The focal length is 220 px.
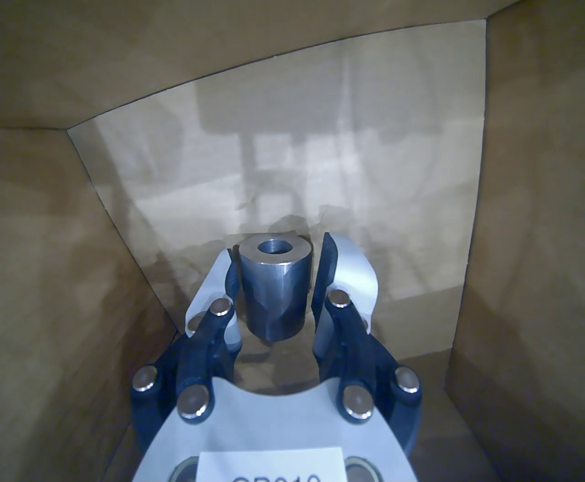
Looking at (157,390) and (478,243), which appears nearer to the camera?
(157,390)

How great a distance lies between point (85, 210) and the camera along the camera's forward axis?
119 mm

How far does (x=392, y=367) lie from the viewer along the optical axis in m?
0.068

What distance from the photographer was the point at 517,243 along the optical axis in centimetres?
11.3

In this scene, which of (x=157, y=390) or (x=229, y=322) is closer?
(x=157, y=390)

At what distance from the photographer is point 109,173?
12.4 centimetres

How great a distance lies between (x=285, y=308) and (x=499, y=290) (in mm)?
137

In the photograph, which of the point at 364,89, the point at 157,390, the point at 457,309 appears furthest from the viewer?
the point at 457,309

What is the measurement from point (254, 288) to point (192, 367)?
0.160ft

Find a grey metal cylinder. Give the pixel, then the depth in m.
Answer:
[273,292], 0.107 m

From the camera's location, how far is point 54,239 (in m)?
0.100

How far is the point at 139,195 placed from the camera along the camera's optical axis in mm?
130

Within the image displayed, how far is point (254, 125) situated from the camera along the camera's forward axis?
116 millimetres

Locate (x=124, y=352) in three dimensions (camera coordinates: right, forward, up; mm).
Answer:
(-95, 126, -67)

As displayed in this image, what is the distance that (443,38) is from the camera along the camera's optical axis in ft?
0.333

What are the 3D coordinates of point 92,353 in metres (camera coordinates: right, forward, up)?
(-0.097, 0.106, -0.058)

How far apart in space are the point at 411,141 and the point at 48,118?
186mm

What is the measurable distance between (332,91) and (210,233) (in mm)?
107
